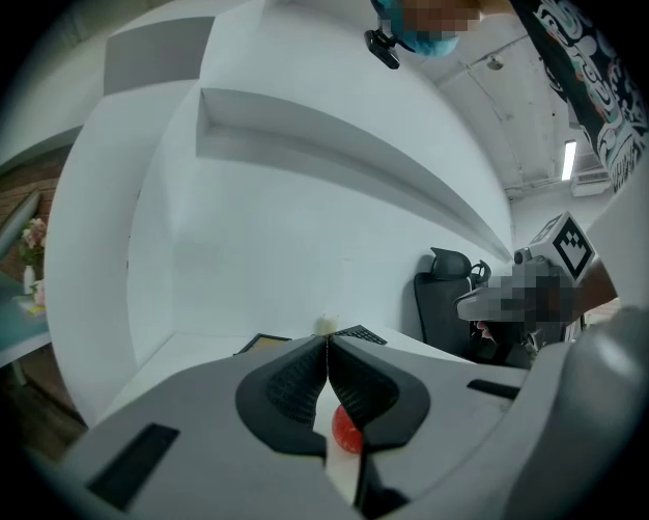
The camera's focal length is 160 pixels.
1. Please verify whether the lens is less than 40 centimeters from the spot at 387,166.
Nope.
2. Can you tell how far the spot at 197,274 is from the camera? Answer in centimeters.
40.1 centimeters.
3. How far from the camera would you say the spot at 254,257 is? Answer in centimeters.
47.1 centimeters.
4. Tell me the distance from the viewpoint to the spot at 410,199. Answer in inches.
29.9 inches.
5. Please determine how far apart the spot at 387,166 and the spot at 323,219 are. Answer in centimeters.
41.6 centimeters.
